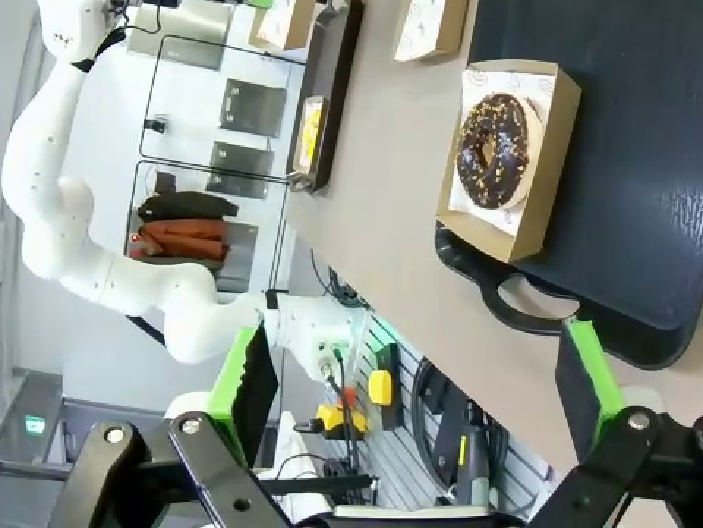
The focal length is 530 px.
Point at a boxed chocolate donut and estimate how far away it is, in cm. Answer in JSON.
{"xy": [516, 116], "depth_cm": 39.2}
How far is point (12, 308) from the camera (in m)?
3.750
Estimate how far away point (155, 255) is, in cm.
406.9
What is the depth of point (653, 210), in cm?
29.8
